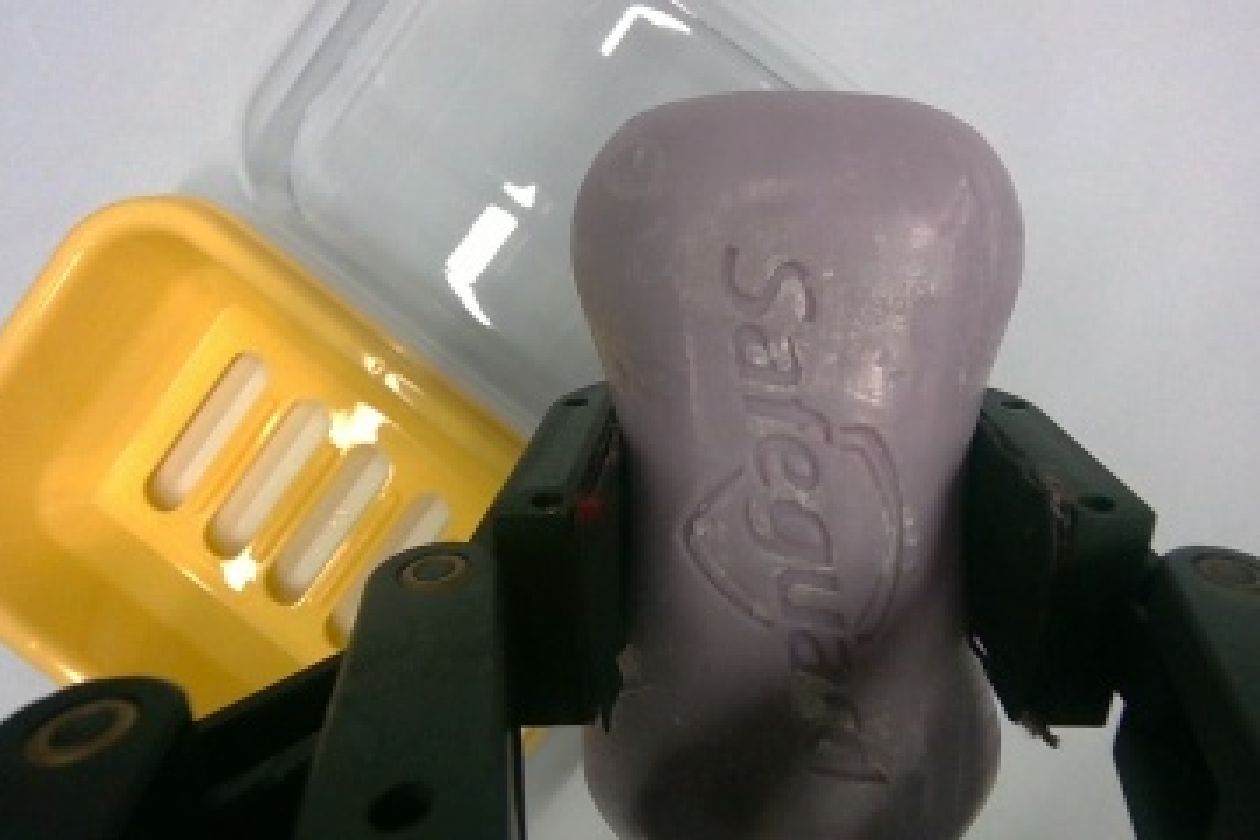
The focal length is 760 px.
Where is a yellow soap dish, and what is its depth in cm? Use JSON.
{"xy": [169, 474], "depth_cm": 17.1}
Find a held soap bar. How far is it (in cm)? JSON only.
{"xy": [799, 456], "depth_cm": 6.7}
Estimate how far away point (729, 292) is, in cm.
6.5
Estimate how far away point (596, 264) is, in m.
0.070
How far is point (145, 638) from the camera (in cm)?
15.9
